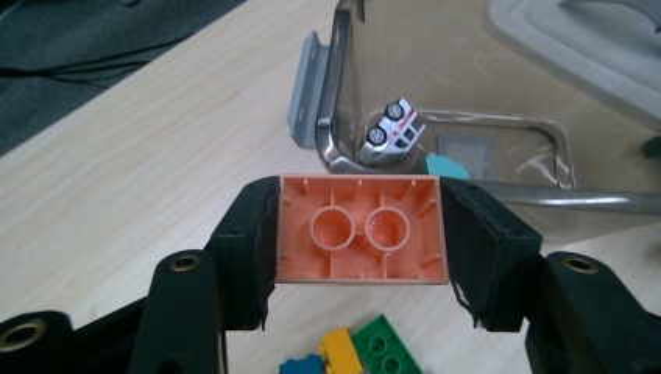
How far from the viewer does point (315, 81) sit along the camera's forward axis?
0.230 metres

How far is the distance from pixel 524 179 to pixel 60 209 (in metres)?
0.444

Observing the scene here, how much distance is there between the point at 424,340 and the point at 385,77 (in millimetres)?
261

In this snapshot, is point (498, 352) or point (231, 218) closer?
point (231, 218)

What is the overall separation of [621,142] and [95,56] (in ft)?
5.292

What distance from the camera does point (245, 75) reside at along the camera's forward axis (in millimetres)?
381

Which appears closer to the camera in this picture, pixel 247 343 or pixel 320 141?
pixel 320 141

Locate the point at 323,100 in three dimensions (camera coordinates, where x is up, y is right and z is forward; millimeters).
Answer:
(52, -4, 201)

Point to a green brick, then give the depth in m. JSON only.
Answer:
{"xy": [385, 352], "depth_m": 0.241}

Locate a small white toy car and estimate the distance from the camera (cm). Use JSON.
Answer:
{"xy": [390, 131], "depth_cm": 28.6}

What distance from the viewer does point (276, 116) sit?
1.166ft

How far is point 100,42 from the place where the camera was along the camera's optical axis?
1.336 m

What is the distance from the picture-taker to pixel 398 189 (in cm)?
10.2

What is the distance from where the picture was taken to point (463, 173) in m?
0.275

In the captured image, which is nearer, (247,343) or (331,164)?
(331,164)

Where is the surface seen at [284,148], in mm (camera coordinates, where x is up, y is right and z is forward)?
(39, -46, 338)

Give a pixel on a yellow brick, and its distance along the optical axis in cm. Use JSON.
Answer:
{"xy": [340, 351], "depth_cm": 23.4}

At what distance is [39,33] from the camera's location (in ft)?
4.540

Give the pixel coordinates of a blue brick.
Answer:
(303, 366)

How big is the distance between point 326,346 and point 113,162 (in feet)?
0.929

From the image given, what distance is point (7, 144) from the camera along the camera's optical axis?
116.2 centimetres

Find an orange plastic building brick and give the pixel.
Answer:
(359, 229)
